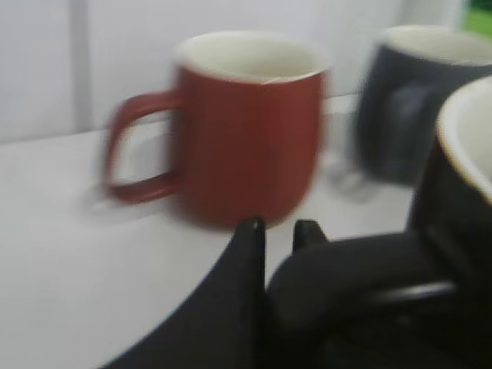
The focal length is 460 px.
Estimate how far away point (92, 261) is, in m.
0.21
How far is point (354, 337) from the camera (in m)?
0.07
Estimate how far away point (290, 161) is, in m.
0.23
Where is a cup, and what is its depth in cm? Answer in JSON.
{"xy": [245, 137], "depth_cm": 21.5}
